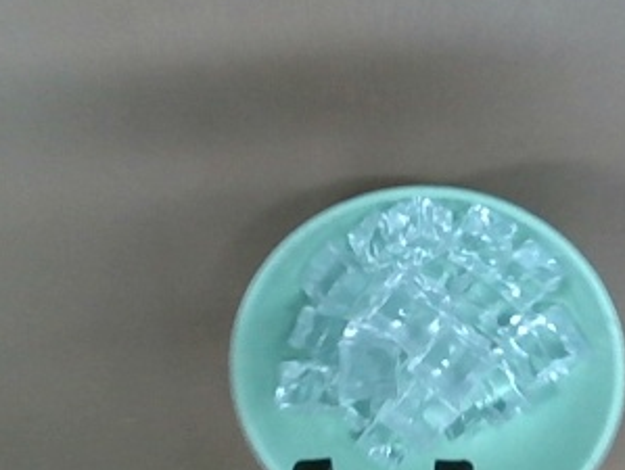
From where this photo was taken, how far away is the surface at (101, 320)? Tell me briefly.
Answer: It's about 347 mm away.
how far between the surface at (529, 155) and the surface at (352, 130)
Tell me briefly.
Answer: They're about 67 mm apart.
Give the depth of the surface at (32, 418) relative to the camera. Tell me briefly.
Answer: Roughly 366 mm.
